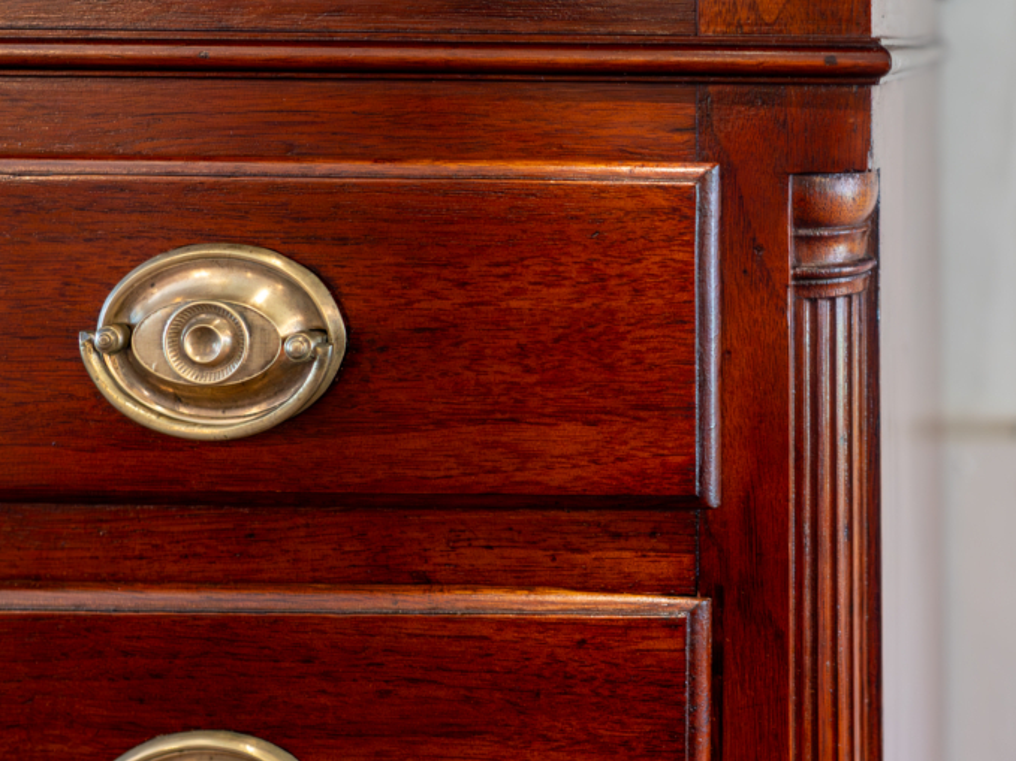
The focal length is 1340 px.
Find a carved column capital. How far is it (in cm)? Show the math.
Pixel: (834, 230)
Edge pixels: (829, 295), (837, 174)
Apparent span = sqrt((837 - 829)^2 + (295 - 174)^2) = 121 px
Real span: about 3.4 cm
Depth = focal length * real span / apparent span = 1340 * 3.4 / 121 = 37.7 cm
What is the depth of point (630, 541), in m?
0.371
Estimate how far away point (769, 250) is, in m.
0.367
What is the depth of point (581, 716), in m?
0.365
